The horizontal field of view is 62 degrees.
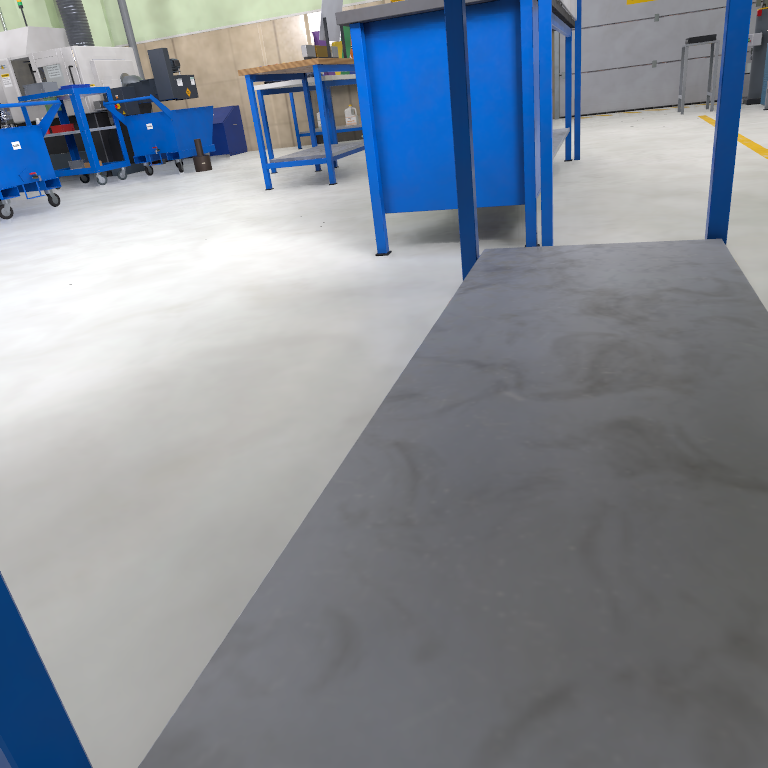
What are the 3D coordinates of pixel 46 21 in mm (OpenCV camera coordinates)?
(-5261, -5651, 9913)

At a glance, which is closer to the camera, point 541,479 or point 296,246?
point 541,479

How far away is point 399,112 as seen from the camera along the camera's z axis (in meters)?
2.389

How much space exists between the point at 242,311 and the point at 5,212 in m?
4.424

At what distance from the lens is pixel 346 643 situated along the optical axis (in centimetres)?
49.3

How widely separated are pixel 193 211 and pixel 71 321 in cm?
245.9

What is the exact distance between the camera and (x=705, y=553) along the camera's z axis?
535 millimetres

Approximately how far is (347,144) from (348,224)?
2.585 m

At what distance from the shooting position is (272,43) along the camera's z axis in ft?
30.399

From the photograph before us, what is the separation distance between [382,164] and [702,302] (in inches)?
66.42

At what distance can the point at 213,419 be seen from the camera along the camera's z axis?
1.400m

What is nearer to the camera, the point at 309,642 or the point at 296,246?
the point at 309,642

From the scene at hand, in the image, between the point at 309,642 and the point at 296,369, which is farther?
the point at 296,369

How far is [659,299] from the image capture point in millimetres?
1106

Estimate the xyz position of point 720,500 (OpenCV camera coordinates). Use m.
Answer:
(0.315, 0.109, 0.595)

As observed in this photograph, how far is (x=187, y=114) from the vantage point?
25.333 feet

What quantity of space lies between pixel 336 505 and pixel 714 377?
519 mm

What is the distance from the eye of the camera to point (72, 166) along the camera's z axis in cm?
781.9

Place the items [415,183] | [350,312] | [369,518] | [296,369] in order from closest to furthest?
[369,518] < [296,369] < [350,312] < [415,183]

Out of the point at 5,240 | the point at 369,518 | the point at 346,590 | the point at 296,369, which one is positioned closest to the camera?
the point at 346,590

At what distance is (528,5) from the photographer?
6.830 ft

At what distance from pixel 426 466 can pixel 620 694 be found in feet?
1.067

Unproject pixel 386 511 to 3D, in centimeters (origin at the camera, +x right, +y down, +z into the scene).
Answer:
(0.3, 12.9, 64.1)
